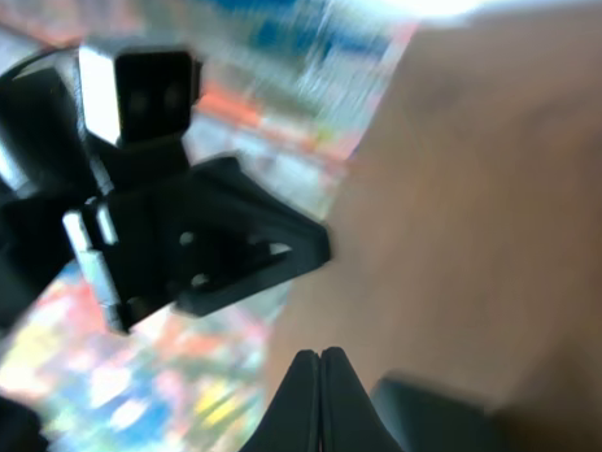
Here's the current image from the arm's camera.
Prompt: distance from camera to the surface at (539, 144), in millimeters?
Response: 330 mm.

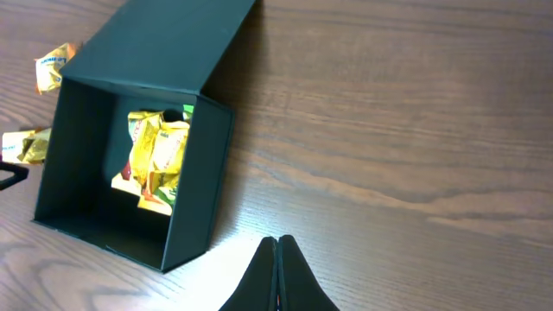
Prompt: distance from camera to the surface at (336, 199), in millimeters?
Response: 308 mm.

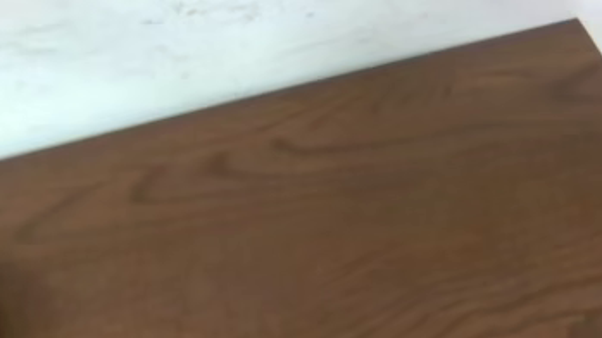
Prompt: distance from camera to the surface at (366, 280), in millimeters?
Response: 556 mm.

